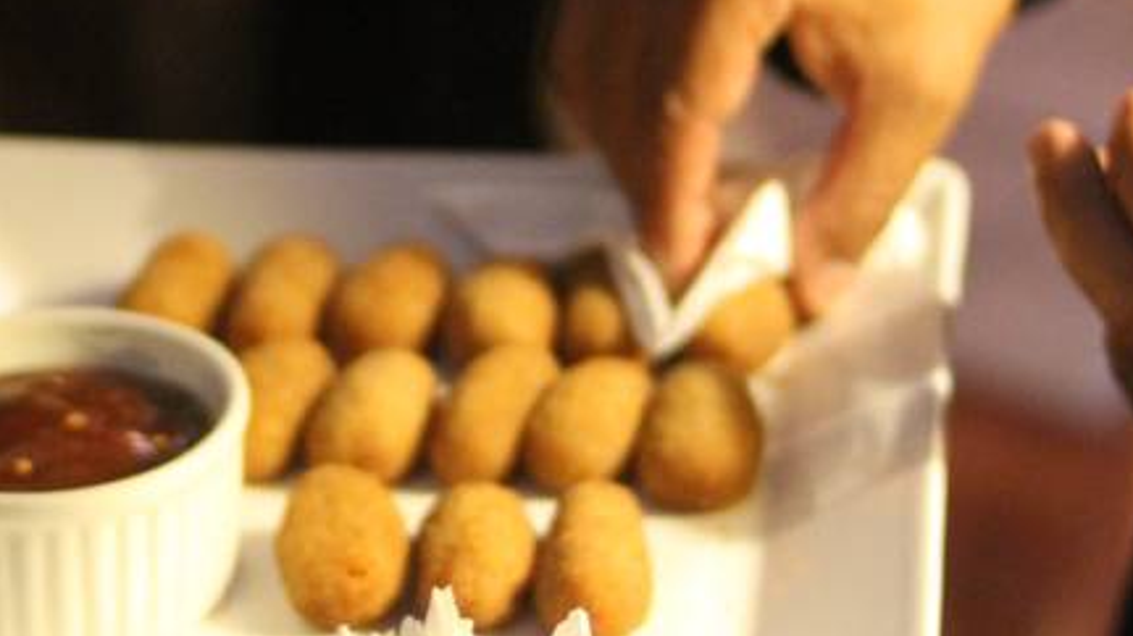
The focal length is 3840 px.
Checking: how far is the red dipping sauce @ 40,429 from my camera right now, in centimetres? 89.4 centimetres.
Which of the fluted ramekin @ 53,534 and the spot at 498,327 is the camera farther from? The spot at 498,327.
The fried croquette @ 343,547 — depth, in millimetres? 874 millimetres.
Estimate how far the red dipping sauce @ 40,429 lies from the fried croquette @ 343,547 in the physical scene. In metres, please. 0.078 metres.
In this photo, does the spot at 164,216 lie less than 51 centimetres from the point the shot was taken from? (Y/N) N.
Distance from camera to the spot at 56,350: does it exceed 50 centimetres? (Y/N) Y.
